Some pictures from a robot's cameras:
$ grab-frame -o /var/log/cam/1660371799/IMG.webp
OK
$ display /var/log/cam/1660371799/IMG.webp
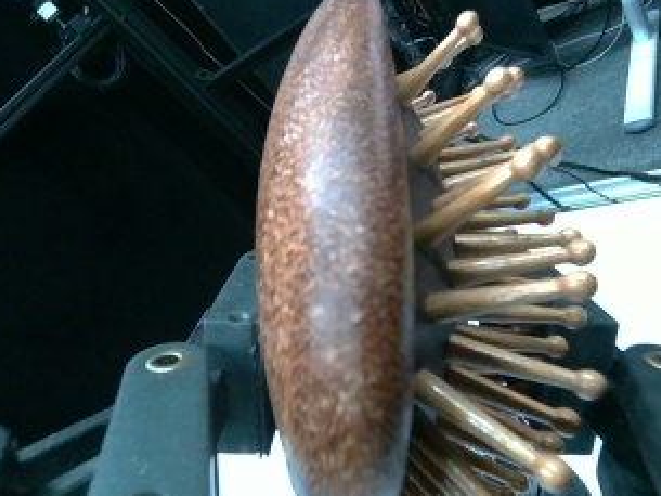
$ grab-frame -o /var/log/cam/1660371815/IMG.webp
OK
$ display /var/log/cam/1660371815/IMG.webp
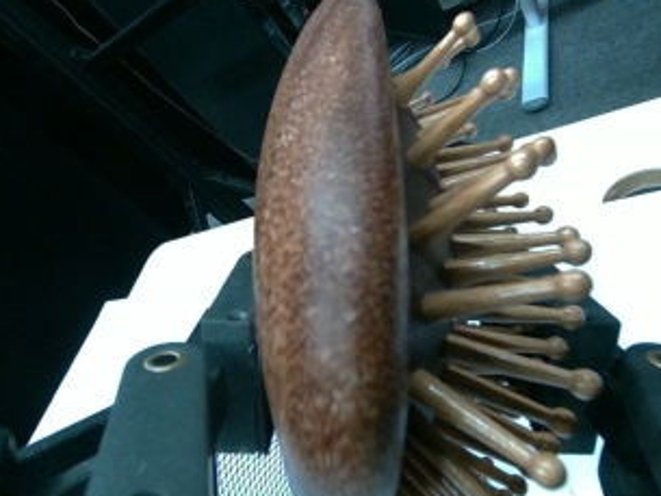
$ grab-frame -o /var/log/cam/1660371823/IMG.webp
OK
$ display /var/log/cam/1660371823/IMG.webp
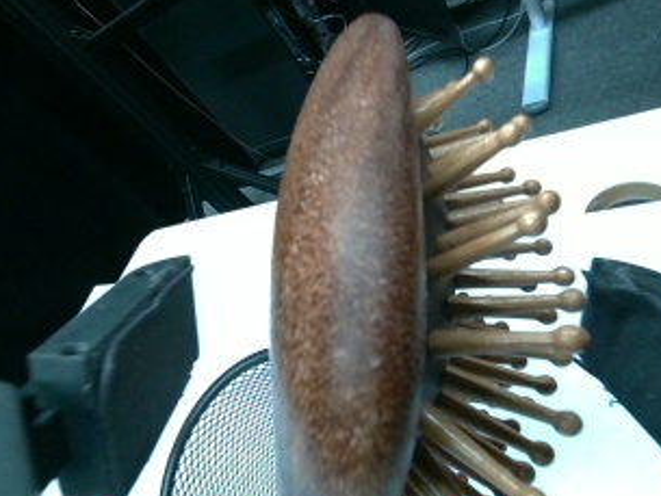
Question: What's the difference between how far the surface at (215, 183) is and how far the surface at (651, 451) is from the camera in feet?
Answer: 4.5 ft

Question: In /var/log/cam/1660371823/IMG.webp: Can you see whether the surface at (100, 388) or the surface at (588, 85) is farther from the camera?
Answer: the surface at (588, 85)

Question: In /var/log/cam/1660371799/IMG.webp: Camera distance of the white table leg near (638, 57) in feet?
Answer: 4.3 ft

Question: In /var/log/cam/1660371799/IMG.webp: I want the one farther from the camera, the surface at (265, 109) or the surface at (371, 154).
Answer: the surface at (265, 109)

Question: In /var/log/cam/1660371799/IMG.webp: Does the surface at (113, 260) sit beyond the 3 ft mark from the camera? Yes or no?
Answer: yes

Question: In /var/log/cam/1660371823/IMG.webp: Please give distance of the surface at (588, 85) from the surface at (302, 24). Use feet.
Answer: 3.2 ft

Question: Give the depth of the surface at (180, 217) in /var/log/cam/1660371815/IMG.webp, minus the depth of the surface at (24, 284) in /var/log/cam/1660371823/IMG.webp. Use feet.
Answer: 1.4 ft

